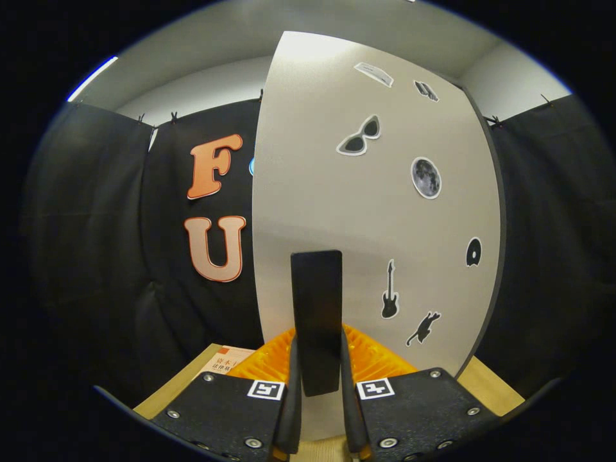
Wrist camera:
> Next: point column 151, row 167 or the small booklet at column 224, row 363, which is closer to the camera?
The small booklet at column 224, row 363
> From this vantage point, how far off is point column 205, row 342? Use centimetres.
81.9 centimetres
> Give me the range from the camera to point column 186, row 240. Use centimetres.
80.7 centimetres
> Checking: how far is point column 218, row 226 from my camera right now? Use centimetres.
77.6 centimetres
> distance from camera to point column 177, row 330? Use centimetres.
81.0 centimetres
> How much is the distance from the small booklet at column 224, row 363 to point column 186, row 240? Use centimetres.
58.9 centimetres
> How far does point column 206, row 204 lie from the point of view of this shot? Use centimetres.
78.1 centimetres
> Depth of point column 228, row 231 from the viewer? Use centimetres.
76.8 centimetres
